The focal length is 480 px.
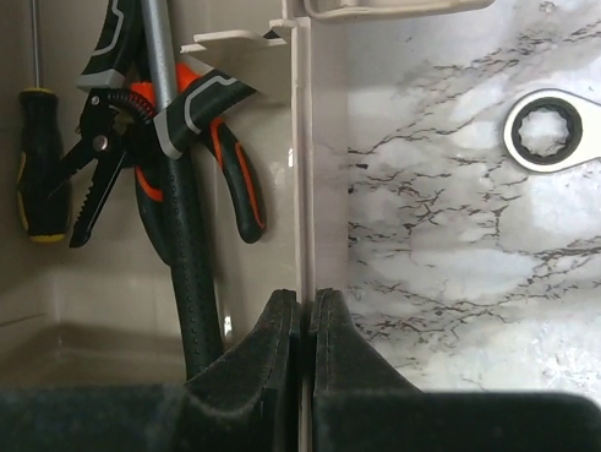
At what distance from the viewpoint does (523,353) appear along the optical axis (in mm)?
219

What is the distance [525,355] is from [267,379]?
182 mm

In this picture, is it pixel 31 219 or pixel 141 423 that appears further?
pixel 31 219

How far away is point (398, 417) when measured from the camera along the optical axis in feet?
0.10

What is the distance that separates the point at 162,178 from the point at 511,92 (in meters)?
0.16

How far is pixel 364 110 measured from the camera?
0.766 ft

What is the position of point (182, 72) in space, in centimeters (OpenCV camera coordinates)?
(-5.6, -7.3, 23.4)

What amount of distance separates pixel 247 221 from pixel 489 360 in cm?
13.3

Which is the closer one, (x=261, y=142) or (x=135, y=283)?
(x=261, y=142)

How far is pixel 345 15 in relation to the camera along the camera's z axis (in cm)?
13.3

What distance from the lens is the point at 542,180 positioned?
8.29 inches

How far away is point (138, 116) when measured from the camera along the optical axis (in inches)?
8.85

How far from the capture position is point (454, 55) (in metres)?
0.22

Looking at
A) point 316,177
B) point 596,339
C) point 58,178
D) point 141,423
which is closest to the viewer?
point 141,423

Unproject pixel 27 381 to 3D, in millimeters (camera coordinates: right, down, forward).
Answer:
(-143, 82, 258)

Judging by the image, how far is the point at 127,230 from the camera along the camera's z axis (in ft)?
0.86

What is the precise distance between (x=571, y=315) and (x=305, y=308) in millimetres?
150

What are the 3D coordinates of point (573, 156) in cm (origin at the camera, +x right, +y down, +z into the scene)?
(11.6, -3.0, 19.7)

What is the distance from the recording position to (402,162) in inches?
9.08

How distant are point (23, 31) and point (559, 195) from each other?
0.941 feet

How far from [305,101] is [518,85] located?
0.420ft

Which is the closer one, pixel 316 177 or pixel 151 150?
pixel 316 177

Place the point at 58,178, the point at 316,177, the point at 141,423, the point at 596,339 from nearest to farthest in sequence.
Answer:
the point at 141,423 < the point at 316,177 < the point at 596,339 < the point at 58,178
